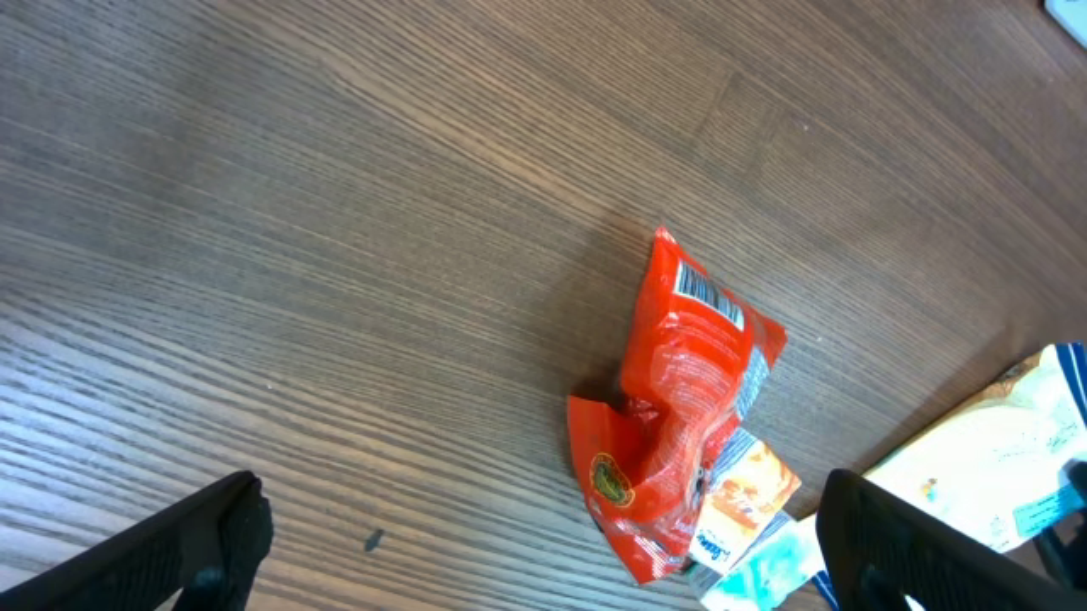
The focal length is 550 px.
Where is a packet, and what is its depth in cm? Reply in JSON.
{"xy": [704, 345], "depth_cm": 24.3}
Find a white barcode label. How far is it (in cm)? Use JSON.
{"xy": [697, 287], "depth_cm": 25.0}
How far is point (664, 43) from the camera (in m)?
0.25
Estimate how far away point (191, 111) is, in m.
0.21
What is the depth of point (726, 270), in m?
0.29
